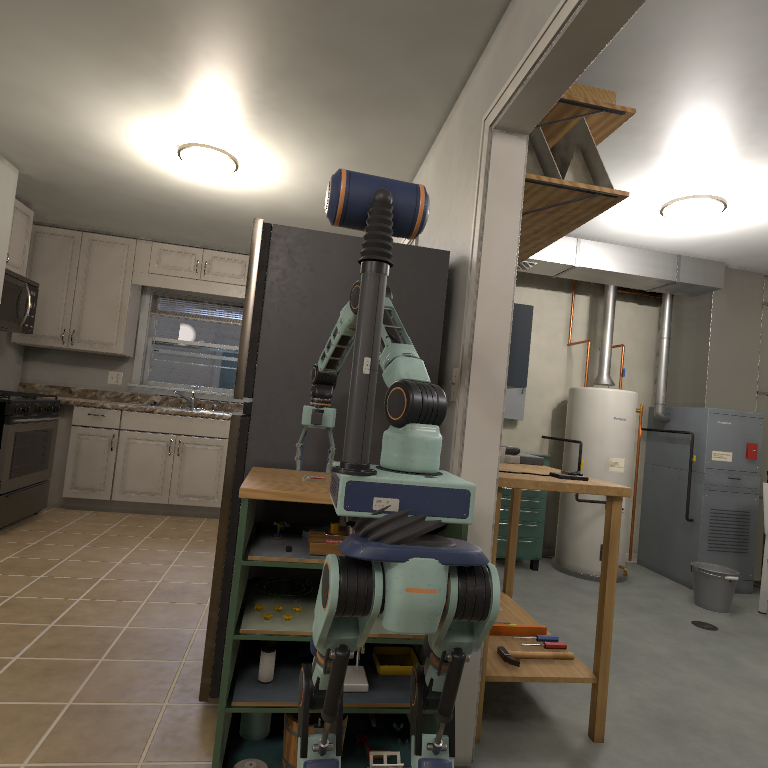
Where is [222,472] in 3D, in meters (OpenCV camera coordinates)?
(-1.392, 0.763, 4.598)

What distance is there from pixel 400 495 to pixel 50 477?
421.7cm

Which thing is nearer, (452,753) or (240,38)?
(452,753)

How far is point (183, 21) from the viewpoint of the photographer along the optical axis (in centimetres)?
196.9

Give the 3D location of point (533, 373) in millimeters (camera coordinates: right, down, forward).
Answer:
(1259, -88, 4492)

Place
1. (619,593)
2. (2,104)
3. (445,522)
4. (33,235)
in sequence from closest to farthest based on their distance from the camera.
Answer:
(445,522), (2,104), (619,593), (33,235)

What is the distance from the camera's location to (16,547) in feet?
10.994

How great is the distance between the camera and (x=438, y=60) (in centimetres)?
204.3

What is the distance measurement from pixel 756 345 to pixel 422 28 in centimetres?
366.0

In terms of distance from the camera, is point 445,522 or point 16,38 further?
point 16,38

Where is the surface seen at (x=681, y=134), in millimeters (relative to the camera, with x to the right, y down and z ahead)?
(1324, -1111, 2374)

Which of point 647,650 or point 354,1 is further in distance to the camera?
point 647,650

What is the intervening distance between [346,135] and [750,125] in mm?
1796

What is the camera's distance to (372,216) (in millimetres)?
1058

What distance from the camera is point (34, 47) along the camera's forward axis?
87.22 inches

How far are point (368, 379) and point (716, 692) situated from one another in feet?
7.896

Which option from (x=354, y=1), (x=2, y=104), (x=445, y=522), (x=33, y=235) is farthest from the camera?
(x=33, y=235)

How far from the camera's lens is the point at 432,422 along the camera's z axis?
1167mm

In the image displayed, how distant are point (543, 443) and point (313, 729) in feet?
11.282

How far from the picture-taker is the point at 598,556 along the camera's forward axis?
392.0cm

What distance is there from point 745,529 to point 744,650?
54.98 inches

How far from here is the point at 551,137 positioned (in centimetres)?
215.8

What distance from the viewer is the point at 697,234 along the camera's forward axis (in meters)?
3.499
